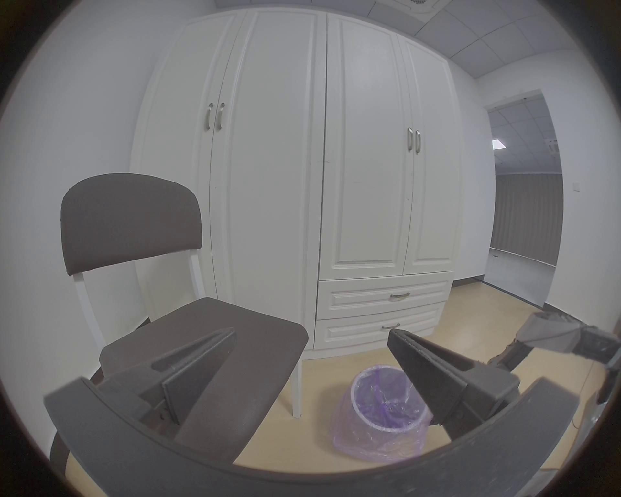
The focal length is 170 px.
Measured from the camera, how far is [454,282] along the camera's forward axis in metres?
1.532

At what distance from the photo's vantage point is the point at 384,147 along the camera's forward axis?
0.569 metres

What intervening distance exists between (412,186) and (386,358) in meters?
0.854

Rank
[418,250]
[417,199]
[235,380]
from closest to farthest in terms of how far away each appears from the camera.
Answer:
1. [235,380]
2. [417,199]
3. [418,250]

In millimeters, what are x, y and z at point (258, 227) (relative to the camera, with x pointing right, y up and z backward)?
(-182, 75, -570)

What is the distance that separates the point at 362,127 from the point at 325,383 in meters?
1.070

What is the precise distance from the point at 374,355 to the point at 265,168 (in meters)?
1.005

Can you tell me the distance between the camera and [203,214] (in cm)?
52.8

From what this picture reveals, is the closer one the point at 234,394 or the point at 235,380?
the point at 234,394

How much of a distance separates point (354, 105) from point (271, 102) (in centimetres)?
31.2

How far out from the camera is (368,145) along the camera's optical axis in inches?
22.01

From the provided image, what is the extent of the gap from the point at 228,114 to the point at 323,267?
0.671 m

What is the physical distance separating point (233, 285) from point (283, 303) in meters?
0.208

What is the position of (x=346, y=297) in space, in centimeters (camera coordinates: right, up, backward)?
(15.0, -20.1, -68.1)

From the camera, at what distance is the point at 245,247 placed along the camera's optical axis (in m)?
0.578

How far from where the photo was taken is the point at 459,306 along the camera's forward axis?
1.154 metres

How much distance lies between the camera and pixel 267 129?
496 mm

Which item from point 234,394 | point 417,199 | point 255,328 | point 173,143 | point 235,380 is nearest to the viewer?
point 234,394

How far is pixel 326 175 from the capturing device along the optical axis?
0.565 metres

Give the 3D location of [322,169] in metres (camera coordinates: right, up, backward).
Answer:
(0.043, 0.283, -0.557)

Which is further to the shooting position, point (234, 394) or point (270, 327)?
point (270, 327)

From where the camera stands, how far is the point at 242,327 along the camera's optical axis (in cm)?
35.2
